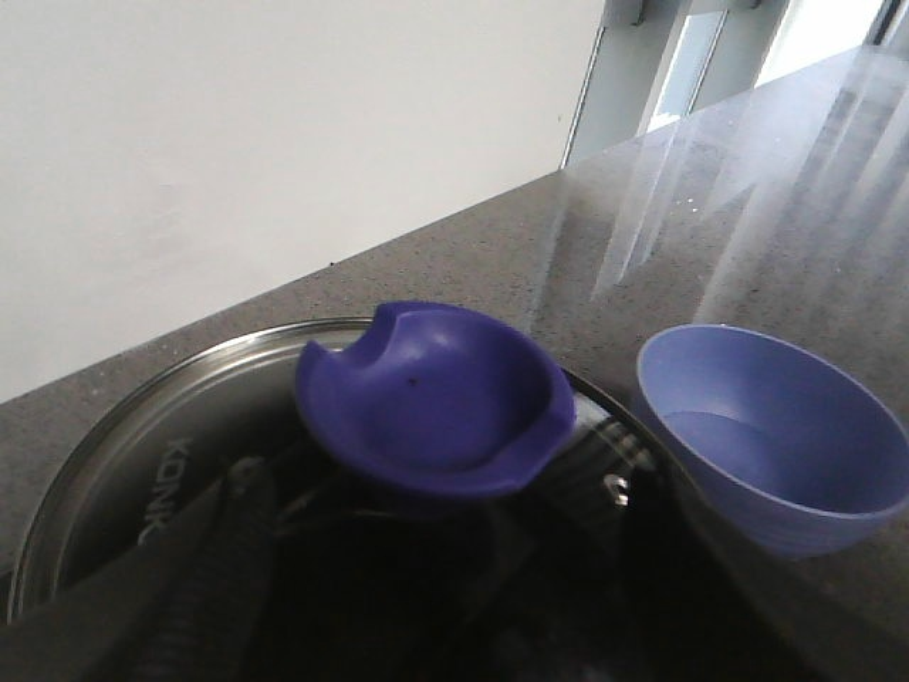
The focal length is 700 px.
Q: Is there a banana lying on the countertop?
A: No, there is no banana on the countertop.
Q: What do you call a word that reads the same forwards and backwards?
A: A palindrome.
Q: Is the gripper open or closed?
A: It looks open.
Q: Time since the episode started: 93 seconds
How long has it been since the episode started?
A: It has been 93 seconds since the episode started.
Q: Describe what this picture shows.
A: A purple knob-like piece sits over a metal-rimmed round lid on a speckled grey counter, with a light blue-purple cup or bowl to its right and a white wall behind.
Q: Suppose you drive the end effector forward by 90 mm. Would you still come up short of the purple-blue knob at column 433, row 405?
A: no
